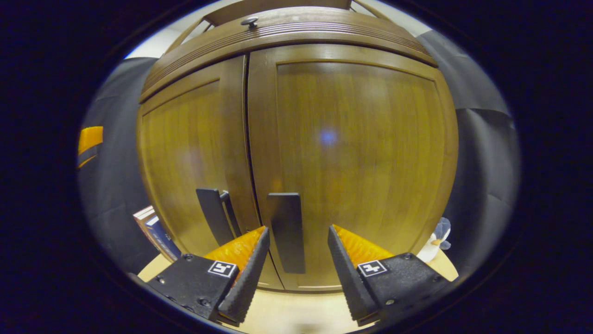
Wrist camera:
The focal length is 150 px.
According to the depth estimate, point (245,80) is 127 millimetres from the camera.
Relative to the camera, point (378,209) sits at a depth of 157 millimetres.
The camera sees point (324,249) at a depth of 182 millimetres.
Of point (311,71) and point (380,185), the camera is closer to point (311,71).
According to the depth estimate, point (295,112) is 136 millimetres from the camera.
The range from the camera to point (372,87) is 118 millimetres.
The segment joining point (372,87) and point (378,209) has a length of 160 millimetres.
